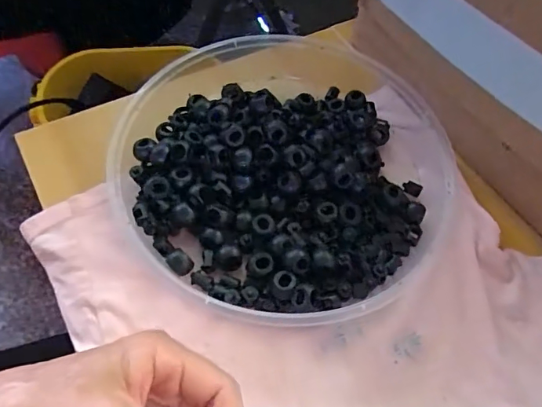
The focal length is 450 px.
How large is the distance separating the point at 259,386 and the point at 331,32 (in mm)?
344

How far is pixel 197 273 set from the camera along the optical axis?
29.6cm

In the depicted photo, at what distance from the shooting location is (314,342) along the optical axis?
283 mm

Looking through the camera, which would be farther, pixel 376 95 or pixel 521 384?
pixel 376 95

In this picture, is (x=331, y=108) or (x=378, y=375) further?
(x=331, y=108)

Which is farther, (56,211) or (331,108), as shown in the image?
(331,108)

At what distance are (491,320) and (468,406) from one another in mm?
59

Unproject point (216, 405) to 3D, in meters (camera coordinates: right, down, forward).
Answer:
(-0.026, 0.098, 0.225)

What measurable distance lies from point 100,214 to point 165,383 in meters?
0.142

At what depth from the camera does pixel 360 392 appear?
27.1 cm

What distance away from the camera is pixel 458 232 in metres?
0.323

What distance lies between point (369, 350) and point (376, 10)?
0.271 meters

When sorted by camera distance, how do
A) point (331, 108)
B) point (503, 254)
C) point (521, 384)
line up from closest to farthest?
point (521, 384)
point (503, 254)
point (331, 108)

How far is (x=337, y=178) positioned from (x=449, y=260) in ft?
0.319

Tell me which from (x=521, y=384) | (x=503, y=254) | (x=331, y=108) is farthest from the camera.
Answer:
(x=331, y=108)

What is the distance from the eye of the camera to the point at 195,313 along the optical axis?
290mm

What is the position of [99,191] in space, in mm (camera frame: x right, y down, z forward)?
(-122, -9, 330)

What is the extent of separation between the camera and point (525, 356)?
285mm

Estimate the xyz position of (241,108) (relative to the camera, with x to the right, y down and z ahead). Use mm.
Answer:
(-22, -72, 342)

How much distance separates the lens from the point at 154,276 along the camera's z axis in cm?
29.9

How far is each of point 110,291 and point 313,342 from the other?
0.433ft

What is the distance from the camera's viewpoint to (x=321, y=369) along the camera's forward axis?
27.7 cm

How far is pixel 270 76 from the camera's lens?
394mm
